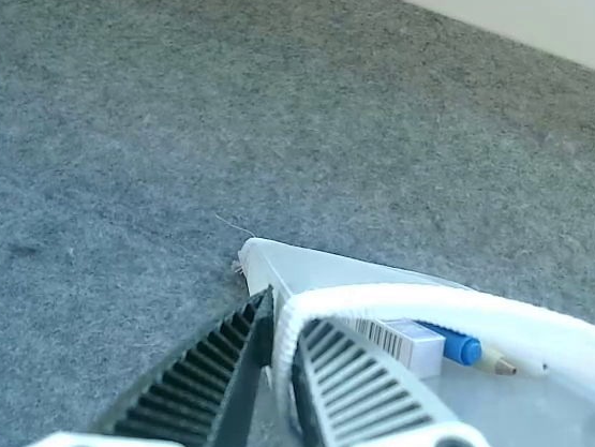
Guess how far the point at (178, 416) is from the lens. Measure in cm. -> Roughly 9.0 cm
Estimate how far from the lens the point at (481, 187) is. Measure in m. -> Roughly 0.377 m
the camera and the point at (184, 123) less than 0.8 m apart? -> Yes
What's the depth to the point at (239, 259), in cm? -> Roughly 31.9 cm
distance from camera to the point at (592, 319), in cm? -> Roughly 33.4 cm
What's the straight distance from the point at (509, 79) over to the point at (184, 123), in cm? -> Roughly 28.8 cm
